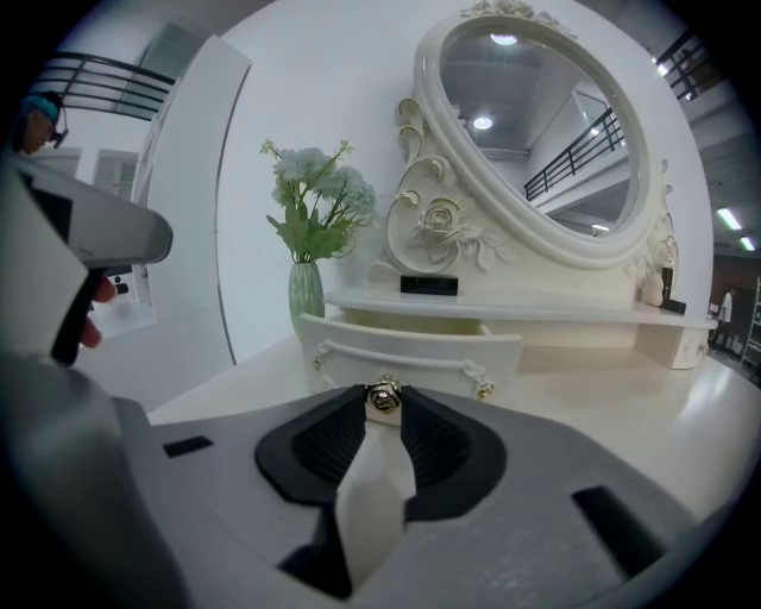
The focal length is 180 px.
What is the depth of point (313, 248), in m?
0.244
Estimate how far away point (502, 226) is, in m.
0.227
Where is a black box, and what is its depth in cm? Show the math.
Pixel: (428, 284)
Edges: (401, 286), (457, 286)
Apparent size = 457 - 401 = 56 px
Physical size ~ 6.1 cm
Depth = focal length * physical size / apparent size = 180 * 6.1 / 56 = 19.6 cm
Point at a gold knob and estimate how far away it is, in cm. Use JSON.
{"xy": [383, 394], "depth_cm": 10.1}
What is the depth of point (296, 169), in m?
0.166
